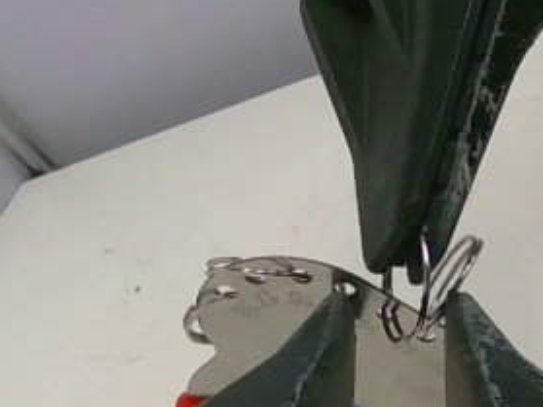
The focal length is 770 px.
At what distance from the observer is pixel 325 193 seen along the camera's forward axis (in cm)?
56.0

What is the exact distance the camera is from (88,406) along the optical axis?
1.752ft

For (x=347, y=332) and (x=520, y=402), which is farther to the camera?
(x=347, y=332)

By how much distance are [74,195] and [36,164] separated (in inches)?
6.64

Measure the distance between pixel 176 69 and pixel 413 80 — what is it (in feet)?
2.29

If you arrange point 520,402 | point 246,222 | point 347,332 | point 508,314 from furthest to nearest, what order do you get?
point 246,222
point 508,314
point 347,332
point 520,402

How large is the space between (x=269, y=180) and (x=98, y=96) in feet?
1.04

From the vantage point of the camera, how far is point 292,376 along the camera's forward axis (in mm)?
100

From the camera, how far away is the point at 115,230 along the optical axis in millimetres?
691

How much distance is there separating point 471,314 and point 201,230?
19.49 inches

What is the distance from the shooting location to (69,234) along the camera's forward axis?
28.82 inches

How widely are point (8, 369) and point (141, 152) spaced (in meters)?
0.24

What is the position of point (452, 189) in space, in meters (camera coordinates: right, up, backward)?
(0.032, 0.002, -0.134)

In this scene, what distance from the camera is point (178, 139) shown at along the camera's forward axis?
75.3 cm

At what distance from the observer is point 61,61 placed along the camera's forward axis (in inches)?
32.98

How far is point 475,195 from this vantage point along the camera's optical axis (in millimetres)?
470

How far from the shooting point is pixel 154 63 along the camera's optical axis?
31.96 inches

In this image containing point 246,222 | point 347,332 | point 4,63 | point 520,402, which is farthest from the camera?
point 4,63

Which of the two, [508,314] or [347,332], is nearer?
[347,332]

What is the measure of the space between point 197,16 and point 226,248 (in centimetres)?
28.4

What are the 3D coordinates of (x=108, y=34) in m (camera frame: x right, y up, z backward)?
(-0.159, 0.168, -0.799)

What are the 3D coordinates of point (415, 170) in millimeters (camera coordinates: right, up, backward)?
(25, 6, -132)

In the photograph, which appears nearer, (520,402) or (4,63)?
(520,402)
